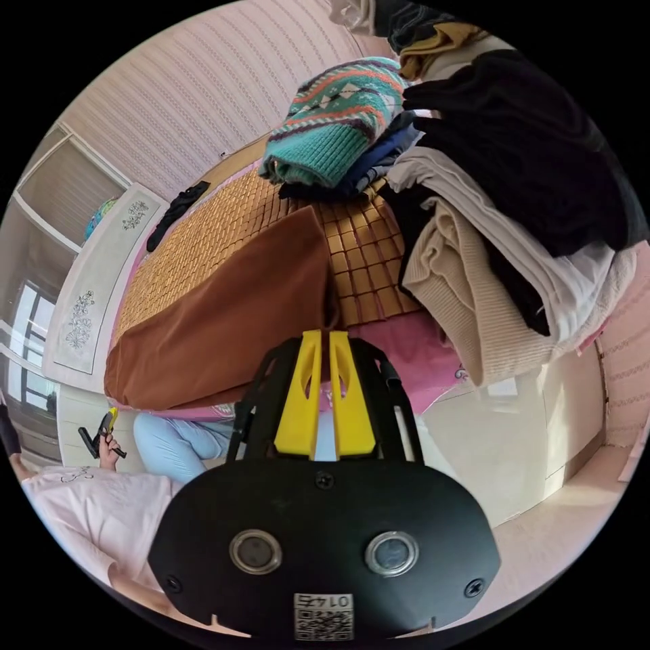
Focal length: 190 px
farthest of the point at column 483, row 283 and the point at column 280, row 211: The point at column 280, row 211
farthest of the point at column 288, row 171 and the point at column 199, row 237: The point at column 199, row 237
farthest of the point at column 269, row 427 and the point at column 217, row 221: The point at column 217, row 221
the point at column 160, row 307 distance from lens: 47.0 cm
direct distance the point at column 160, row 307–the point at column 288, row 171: 55.4 cm
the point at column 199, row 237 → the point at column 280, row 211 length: 37.3 cm
